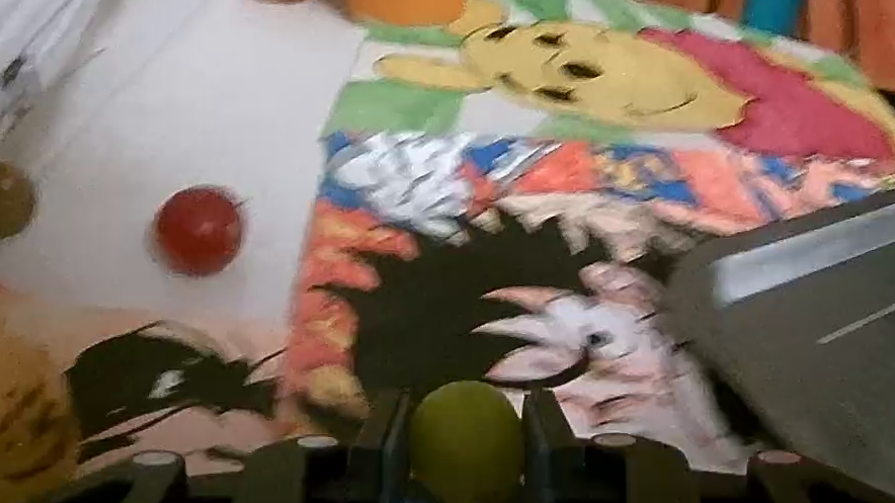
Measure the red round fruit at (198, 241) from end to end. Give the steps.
Actual span ≈ 2.9 cm
Opposite edges: (198, 187), (198, 274)
Apparent span = 274 − 187 = 87 px
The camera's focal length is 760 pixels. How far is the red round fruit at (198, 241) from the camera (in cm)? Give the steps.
Distance = focal length × actual span ÷ apparent span = 760 × 2.9 ÷ 87 = 25.3 cm
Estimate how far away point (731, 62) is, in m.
0.484
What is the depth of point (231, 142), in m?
0.321
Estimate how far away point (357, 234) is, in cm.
27.8
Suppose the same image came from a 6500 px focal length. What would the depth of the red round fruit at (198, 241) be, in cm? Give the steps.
Distance = focal length × actual span ÷ apparent span = 6500 × 2.9 ÷ 87 = 216.7 cm
